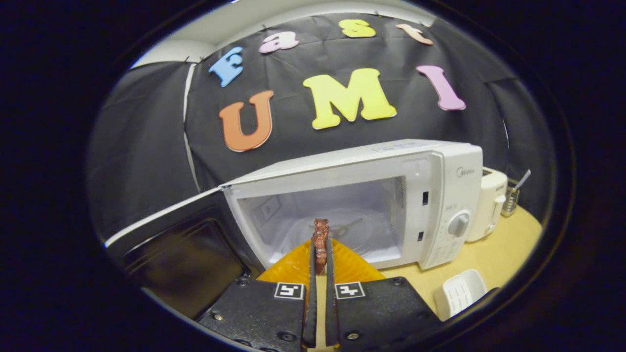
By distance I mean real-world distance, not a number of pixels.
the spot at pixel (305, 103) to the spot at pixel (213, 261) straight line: 0.698 m.
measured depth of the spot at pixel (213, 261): 0.185 m.
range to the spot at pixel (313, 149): 0.653 m.
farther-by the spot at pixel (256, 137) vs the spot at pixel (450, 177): 0.524 m.
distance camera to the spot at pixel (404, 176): 0.193 m.
